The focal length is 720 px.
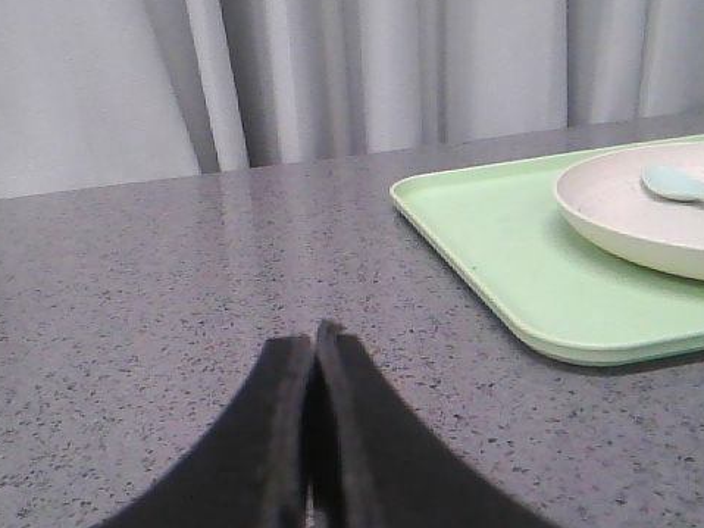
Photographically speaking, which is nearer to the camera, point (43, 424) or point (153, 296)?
point (43, 424)

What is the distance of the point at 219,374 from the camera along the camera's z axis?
12.68 inches

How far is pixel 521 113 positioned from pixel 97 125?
15.06 inches

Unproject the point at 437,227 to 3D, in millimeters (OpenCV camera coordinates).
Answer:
(55, -24, 465)

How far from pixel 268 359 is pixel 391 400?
22mm

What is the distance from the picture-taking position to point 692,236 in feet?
1.348

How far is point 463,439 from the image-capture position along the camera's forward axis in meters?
0.269

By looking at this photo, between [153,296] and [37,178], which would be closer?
[153,296]

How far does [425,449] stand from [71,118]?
59.0 centimetres

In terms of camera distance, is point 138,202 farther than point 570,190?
Yes

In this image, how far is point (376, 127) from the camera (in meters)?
0.656

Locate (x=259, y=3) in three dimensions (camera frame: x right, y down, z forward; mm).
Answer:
(-79, -223, 603)

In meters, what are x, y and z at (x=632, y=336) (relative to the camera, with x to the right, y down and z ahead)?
(0.121, 0.031, 0.324)

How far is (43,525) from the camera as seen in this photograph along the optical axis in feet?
0.793

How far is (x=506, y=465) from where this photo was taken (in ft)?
0.836

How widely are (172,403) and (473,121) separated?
45.7 cm

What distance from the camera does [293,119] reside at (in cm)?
63.5

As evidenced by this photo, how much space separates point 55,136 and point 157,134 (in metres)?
0.087

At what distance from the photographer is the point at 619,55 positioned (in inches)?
25.97

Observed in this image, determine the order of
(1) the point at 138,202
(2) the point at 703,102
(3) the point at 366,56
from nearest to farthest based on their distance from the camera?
1. (1) the point at 138,202
2. (3) the point at 366,56
3. (2) the point at 703,102

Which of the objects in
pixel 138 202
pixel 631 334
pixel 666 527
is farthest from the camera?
pixel 138 202

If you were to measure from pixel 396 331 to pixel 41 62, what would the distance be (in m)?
0.411

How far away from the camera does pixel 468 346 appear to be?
0.328m
